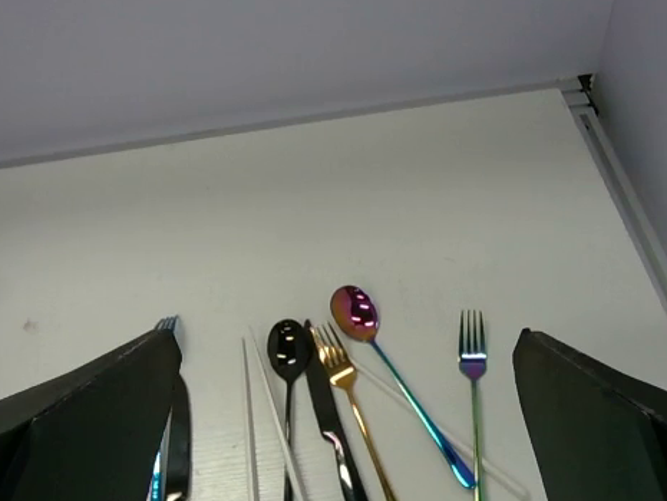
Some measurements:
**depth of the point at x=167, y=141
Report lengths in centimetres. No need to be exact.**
approximately 75 centimetres

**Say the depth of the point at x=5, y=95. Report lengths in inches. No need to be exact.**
approximately 28 inches

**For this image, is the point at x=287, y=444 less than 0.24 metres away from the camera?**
no

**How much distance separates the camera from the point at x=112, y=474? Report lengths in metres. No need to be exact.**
approximately 0.11 metres

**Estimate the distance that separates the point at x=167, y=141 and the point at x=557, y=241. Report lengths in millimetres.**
approximately 499 millimetres

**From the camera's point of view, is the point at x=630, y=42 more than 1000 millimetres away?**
no

